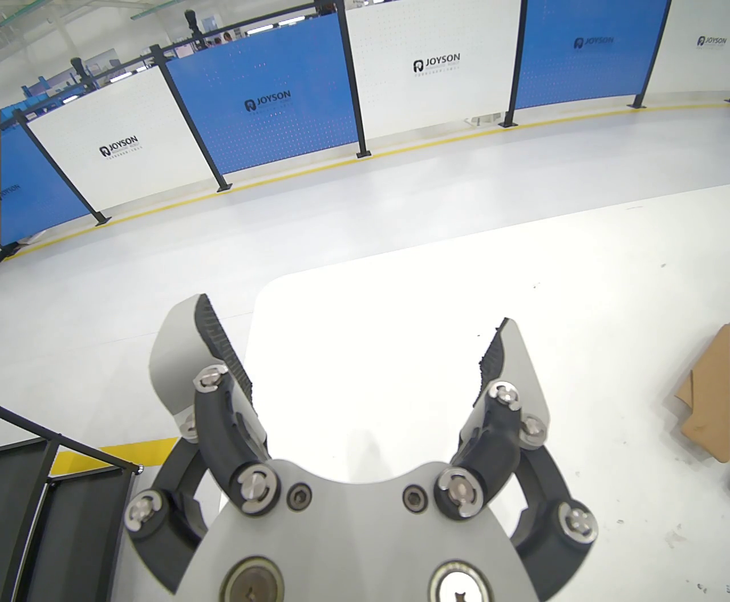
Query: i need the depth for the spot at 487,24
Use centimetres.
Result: 209.3 centimetres
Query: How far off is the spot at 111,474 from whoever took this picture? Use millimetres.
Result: 971 millimetres
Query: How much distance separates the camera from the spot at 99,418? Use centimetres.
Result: 116.0 centimetres
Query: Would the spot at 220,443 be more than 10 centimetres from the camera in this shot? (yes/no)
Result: no
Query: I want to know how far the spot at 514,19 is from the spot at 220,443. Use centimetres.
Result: 347.6 centimetres
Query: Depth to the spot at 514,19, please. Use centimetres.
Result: 207.4 centimetres
